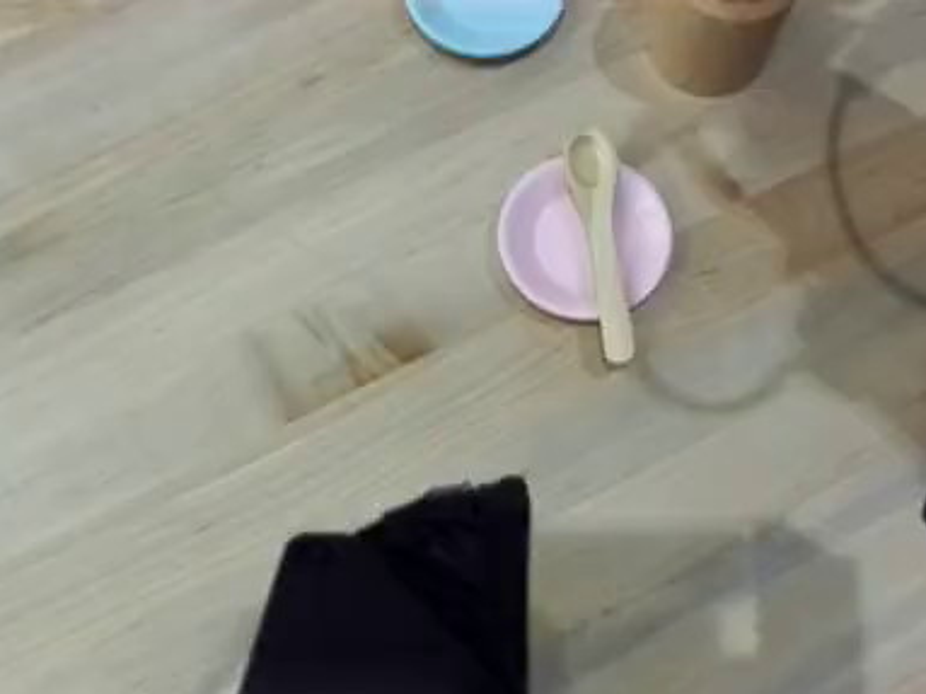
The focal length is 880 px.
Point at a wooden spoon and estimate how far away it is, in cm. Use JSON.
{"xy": [598, 230], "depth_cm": 39.5}
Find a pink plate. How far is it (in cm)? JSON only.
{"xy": [540, 250], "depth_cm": 40.7}
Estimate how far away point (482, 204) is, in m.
0.415
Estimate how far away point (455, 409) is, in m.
0.397
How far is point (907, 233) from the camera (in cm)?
41.9
